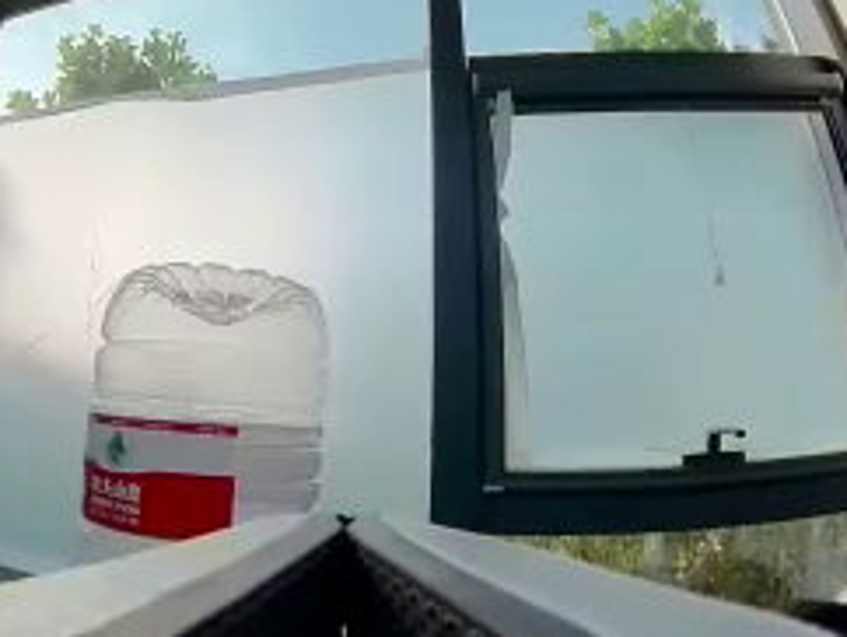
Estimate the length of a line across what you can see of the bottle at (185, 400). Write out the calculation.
True size ≈ 21.6 cm
Edge pixels: (93, 392), (323, 413)
Apparent size = √((323 − 93)² + (413 − 392)²) = 231 px
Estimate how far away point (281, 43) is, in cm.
129.9
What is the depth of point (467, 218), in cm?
96.2
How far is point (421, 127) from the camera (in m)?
1.13
